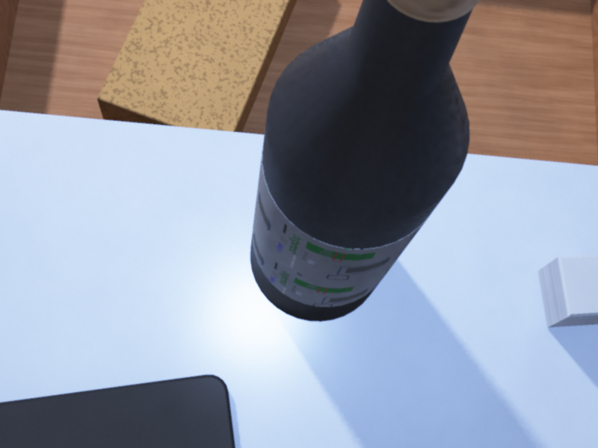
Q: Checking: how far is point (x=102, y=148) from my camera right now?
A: 0.505 meters
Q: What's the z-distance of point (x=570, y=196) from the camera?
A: 0.522 meters
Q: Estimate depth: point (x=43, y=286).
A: 0.478 meters
